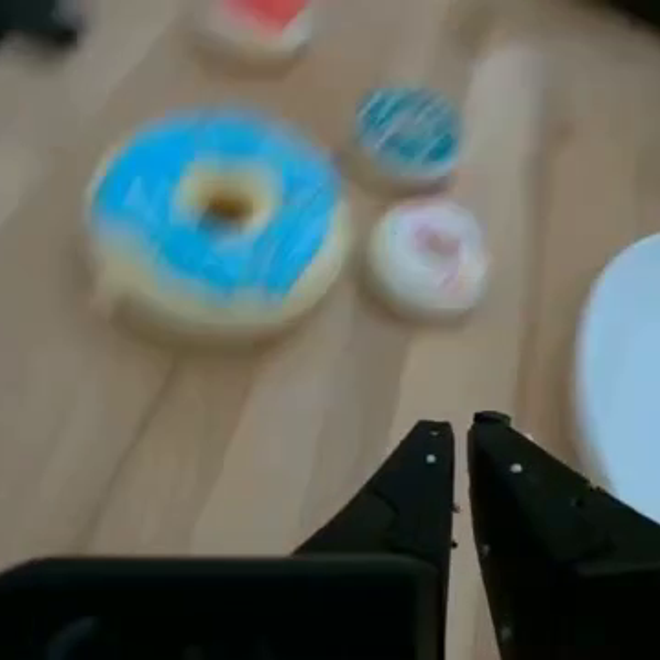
**Question:** Seen from the camera, does reaching the blue donut near (222, 140) from its left put the hand between the small white donut near (426, 250) and the blue donut near (222, 140)?
**Answer:** No

**Question:** Which word wrongly describes where the small white donut near (426, 250) is relative to the blue donut near (222, 140), right or left?
**Answer:** Left

**Question:** Scanning the photo from top to bottom, do you reach the small white donut near (426, 250) after the blue donut near (222, 140)?
**Answer:** Yes

